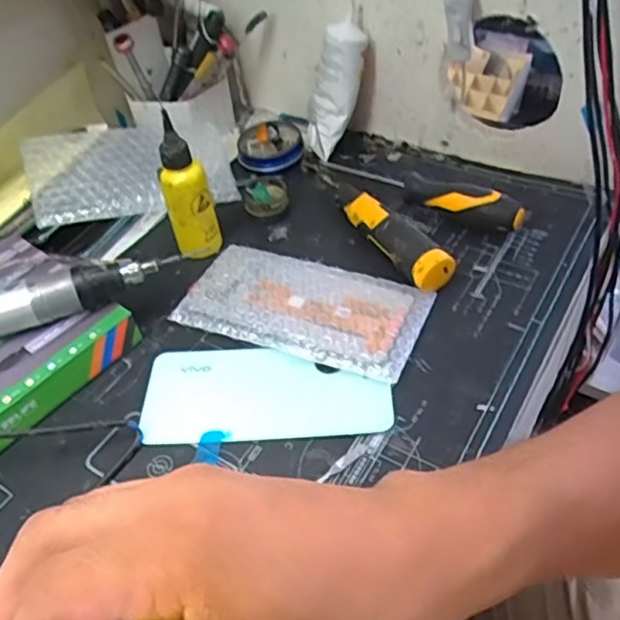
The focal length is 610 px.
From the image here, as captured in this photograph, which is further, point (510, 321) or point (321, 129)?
point (321, 129)

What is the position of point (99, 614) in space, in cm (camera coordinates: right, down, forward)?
(-5.8, 8.4, 16.7)

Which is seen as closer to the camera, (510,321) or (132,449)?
(132,449)

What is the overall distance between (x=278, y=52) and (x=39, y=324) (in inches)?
13.54

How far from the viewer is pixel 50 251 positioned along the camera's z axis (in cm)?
50.7

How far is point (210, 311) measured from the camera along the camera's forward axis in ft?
1.45

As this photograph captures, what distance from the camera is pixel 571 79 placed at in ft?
1.51

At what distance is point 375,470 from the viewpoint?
0.36 meters

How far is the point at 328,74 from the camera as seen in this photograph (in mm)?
522

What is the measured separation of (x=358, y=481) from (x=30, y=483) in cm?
19.9

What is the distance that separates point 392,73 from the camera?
1.741 ft

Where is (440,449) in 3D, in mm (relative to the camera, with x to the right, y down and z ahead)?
(78, 83, 362)

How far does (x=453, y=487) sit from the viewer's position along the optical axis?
0.23m

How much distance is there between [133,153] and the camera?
52.6 cm

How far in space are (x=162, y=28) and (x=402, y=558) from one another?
53.6 cm

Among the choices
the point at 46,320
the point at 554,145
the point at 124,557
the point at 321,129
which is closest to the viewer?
the point at 124,557

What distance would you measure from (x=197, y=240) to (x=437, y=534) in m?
0.33

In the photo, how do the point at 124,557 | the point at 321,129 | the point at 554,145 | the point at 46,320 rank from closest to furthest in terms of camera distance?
the point at 124,557 < the point at 46,320 < the point at 554,145 < the point at 321,129

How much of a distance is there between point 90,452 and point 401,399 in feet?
0.65

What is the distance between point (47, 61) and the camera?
533 mm

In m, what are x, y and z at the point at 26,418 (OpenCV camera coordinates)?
(-0.180, 0.069, 0.386)

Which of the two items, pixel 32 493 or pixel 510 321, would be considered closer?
pixel 32 493

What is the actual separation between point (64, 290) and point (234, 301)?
0.380ft
